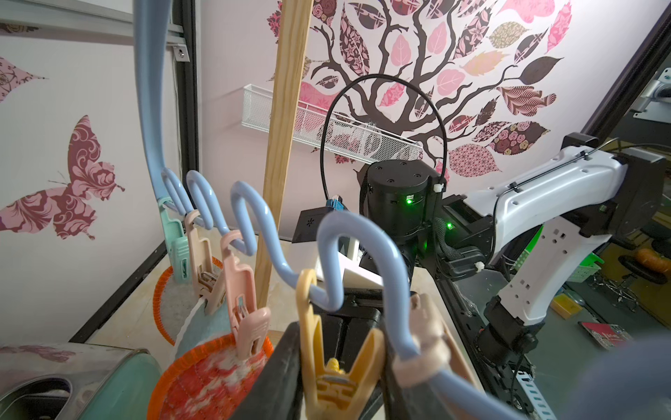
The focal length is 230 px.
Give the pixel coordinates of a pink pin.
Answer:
[246, 287]

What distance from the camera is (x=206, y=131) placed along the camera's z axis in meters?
0.63

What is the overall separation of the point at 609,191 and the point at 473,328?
0.42 m

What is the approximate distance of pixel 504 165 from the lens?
0.69m

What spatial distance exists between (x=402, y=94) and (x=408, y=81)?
31mm

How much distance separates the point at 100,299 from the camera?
43.1cm

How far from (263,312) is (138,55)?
0.10 m

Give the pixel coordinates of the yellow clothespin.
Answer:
(327,393)

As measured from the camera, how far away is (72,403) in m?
0.17

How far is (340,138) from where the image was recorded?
0.63 m

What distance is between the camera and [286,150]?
0.26 m

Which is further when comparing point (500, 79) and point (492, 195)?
point (500, 79)

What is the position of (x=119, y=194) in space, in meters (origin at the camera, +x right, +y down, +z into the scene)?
(-0.414, -0.012, 0.442)

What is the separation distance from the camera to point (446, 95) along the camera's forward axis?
0.59 meters

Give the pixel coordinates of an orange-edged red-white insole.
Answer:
[214,382]

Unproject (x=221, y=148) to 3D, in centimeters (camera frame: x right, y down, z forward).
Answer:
(-32.5, -13.7, 64.9)

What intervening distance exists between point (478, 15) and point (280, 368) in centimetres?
70.3

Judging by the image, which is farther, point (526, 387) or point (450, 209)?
point (526, 387)

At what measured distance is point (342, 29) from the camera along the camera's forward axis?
52.4 cm

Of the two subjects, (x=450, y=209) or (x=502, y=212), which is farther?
(x=450, y=209)
